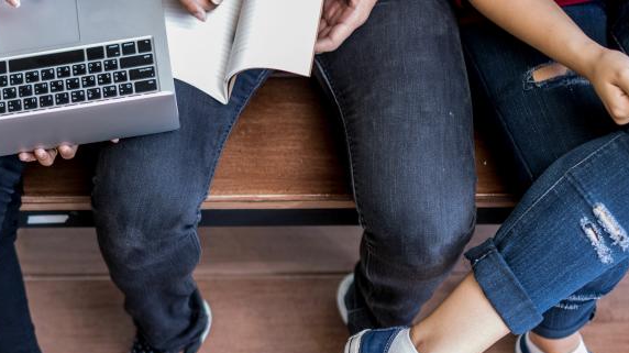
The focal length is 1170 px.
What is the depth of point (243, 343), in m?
1.789
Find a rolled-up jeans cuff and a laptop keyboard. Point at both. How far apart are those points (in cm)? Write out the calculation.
Rolled-up jeans cuff: at (503, 289), depth ≈ 139.0 cm
Laptop keyboard: at (41, 79), depth ≈ 134.4 cm
Gap in the image plane ≈ 59.7 cm
Depth gap = 139.0 − 134.4 = 4.6 cm
Distance = √(gap in the image plane² + depth gap²) = √(59.7² + 4.6²) = 59.9 cm
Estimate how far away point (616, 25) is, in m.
1.493
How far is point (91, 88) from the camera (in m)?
1.331
